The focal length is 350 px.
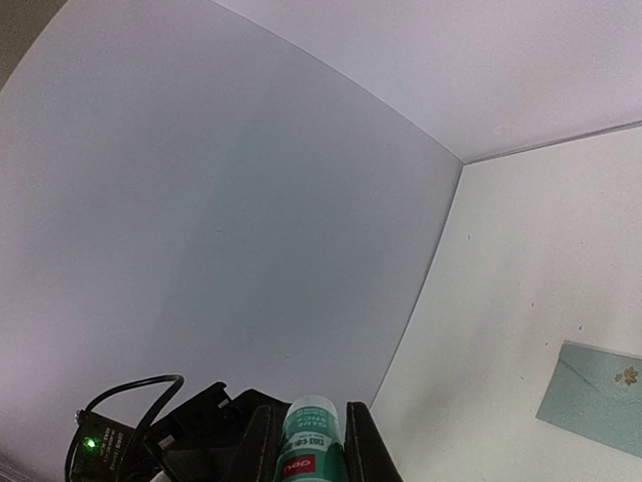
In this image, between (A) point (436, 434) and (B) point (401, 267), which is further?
(B) point (401, 267)

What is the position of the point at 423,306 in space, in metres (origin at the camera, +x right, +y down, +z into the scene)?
(0.220, 0.140, 0.727)

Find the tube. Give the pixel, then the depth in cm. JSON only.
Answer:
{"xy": [309, 437], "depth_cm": 8.6}

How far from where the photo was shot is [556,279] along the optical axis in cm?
46.4

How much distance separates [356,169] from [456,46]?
1.020 ft

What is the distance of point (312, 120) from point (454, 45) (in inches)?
12.05

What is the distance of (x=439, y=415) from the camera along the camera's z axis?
0.54 m

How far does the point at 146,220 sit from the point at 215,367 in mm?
288

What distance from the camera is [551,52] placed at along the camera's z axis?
0.41 m

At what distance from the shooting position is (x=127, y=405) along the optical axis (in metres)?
0.53

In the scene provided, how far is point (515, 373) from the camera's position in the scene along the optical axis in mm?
456

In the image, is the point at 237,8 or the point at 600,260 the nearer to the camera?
the point at 600,260

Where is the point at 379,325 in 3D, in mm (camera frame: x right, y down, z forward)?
(122, 176, 718)

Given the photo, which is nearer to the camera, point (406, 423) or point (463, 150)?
point (406, 423)

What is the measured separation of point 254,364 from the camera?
61.9 centimetres

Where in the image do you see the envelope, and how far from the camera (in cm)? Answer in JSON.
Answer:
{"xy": [599, 398], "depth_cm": 32.0}

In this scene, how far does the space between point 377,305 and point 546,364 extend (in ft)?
1.21

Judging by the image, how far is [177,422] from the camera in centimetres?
16.7

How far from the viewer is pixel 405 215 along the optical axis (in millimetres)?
744
